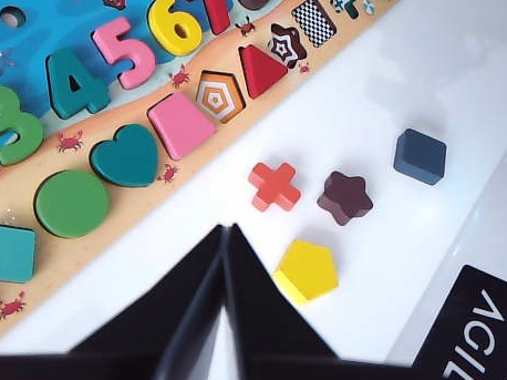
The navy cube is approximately 1.5 inches in width.
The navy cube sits 14.5 inches from the camera.
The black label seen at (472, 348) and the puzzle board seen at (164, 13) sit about 12.2 inches from each other.
